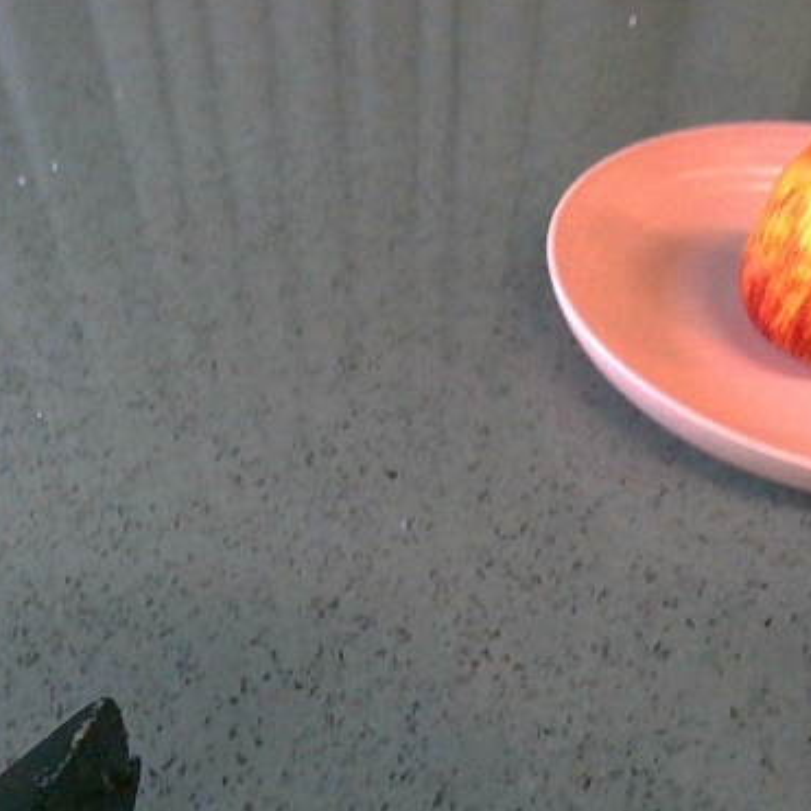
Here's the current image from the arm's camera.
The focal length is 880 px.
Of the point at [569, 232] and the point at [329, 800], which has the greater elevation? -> the point at [569, 232]
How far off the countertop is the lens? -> approx. 193 millimetres
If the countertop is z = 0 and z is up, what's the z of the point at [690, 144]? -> approx. 26 millimetres
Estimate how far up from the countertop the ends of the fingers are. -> approx. 101 millimetres
